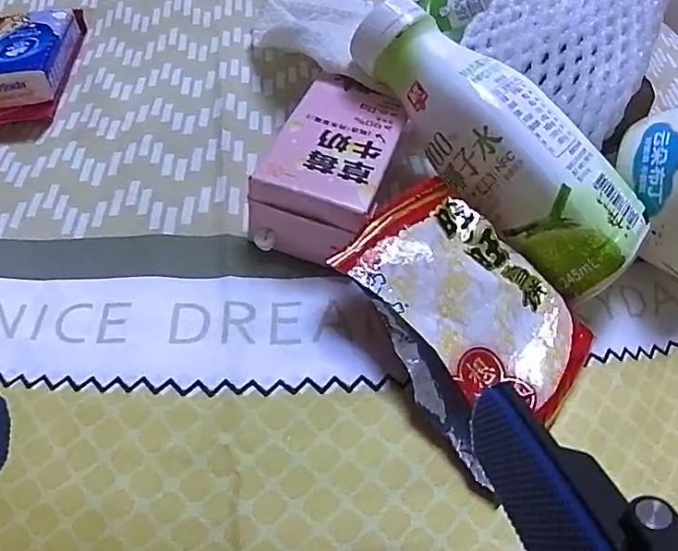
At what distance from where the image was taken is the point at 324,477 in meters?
0.181

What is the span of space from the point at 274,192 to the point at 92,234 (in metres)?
0.087

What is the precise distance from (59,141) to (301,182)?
0.148 m

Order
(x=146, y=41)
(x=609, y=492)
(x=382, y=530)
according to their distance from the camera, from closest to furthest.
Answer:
1. (x=609, y=492)
2. (x=382, y=530)
3. (x=146, y=41)

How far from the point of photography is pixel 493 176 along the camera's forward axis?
0.217 meters

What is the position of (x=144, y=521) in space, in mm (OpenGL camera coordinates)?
(-59, -80, -163)

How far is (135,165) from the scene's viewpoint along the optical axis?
0.262 m

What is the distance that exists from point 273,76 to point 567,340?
0.218 m

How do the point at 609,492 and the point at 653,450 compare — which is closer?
the point at 609,492

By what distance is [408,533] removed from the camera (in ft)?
0.563

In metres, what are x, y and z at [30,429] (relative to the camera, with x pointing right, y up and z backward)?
(-0.107, -0.057, -0.175)

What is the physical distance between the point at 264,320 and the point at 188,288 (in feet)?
0.112

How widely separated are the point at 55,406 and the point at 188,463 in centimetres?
5.4

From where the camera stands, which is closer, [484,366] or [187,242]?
[484,366]

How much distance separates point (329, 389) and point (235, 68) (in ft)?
0.678

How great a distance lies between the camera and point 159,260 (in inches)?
8.97

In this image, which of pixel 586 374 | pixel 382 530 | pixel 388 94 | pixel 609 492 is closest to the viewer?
pixel 609 492

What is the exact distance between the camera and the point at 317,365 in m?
0.208

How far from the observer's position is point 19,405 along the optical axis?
18.0cm

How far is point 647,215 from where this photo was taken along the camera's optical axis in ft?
0.707

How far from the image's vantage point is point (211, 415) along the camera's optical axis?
0.190 m

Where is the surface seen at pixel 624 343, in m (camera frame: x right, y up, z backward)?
(0.127, -0.031, -0.227)

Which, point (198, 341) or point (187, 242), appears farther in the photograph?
point (187, 242)
